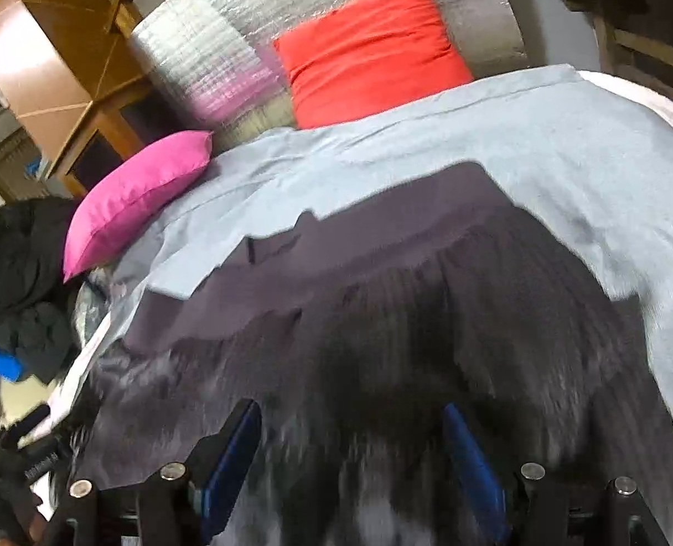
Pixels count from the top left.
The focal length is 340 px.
Taking 40cm as the threshold, is the point at (625, 267) beyond it from the camera?
(a) No (b) Yes
a

What is the distance between the camera and the point at (545, 97)?
(a) 36.6cm (b) 156.9cm (c) 75.8cm
a

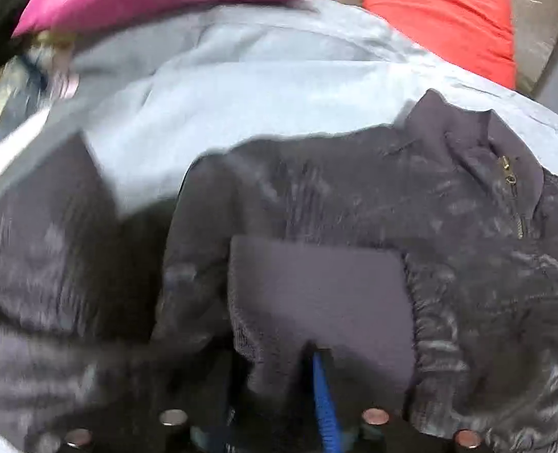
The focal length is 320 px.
Taking 53cm as the threshold, is the point at (437, 124) beyond it from the camera?
(a) No (b) Yes
a

What is the distance between the camera and the point at (419, 254)?
(a) 5.1cm (b) 9.3cm (c) 17.2cm
c

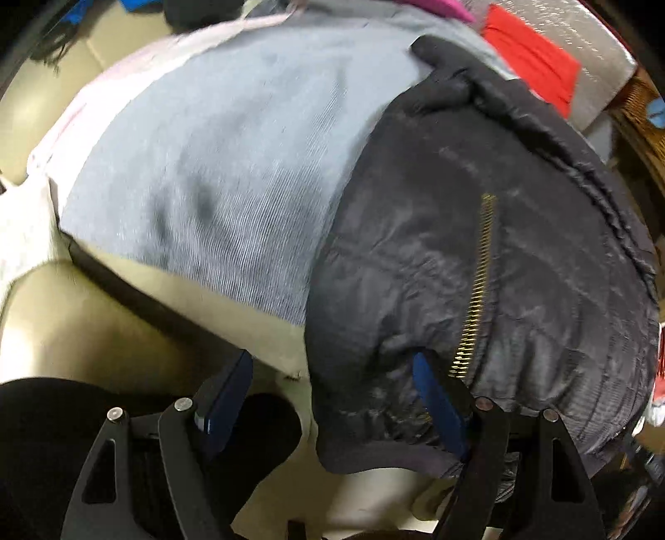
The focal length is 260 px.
Taking 20cm as the threshold, is the point at (355, 233) beyond it from the camera?
(a) Yes (b) No
b

What is the distance between the camera and the point at (356, 297)?
(a) 23.5cm (b) 11.0cm
b

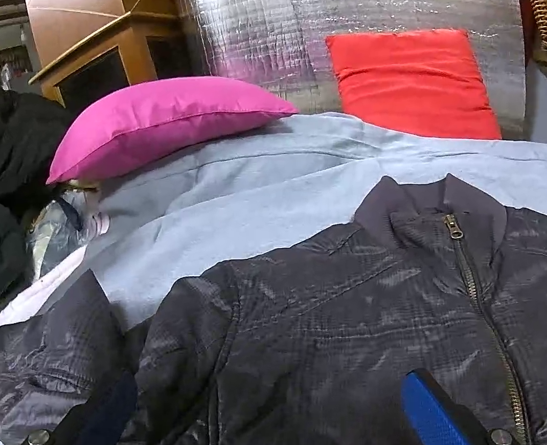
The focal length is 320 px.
Taking 20cm as the threshold, is the point at (179, 259) beyond it from the camera?
(a) No (b) Yes
b

What is the distance between the camera and the point at (204, 44)?
(a) 85.4cm (b) 44.4cm
a

